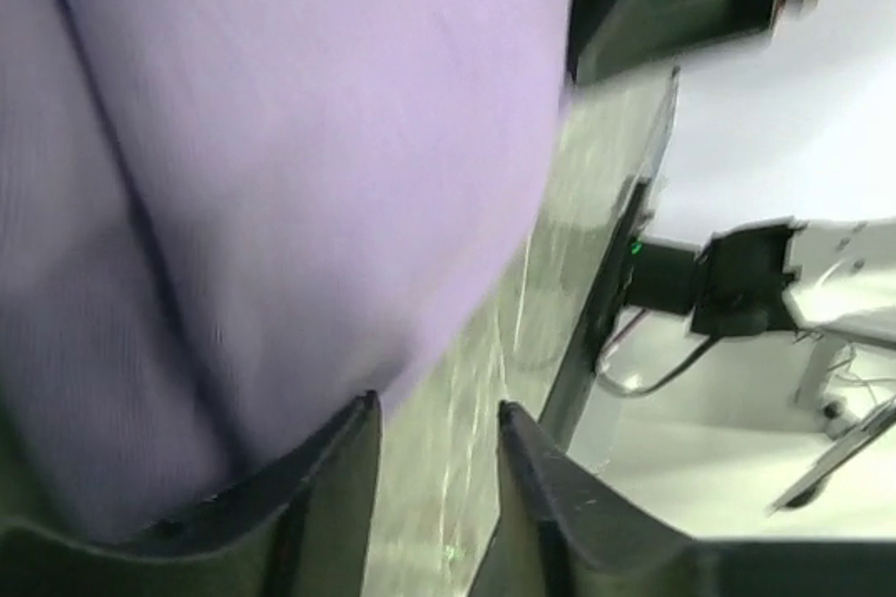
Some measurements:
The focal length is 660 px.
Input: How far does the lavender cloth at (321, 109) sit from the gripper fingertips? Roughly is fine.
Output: I estimate 0.07 metres.
